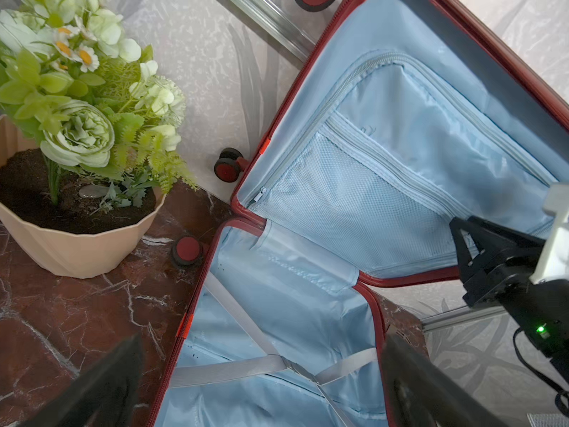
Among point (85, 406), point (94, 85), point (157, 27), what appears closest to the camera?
point (85, 406)

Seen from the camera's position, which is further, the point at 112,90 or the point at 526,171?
the point at 526,171

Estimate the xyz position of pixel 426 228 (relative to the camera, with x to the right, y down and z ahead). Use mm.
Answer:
(246, 25, 446)

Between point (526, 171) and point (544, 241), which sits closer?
point (544, 241)

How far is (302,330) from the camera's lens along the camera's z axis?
1.785ft

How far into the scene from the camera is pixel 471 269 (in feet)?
1.003

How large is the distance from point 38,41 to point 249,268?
45.1 cm

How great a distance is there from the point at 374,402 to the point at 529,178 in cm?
44.1

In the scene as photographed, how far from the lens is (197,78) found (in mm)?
452

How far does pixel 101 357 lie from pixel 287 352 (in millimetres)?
326

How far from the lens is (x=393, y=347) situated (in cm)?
9.1

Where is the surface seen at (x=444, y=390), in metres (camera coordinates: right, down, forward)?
(0.043, 0.044, 0.069)

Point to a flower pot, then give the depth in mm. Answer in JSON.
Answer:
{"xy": [69, 237], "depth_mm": 231}

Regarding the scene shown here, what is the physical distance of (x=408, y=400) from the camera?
0.084 metres

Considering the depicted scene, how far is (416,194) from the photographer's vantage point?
1.298 ft

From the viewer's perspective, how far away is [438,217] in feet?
1.377

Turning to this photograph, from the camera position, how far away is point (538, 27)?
373 millimetres

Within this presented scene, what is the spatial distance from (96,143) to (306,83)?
23.8 cm

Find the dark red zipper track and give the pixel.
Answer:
[176, 354]
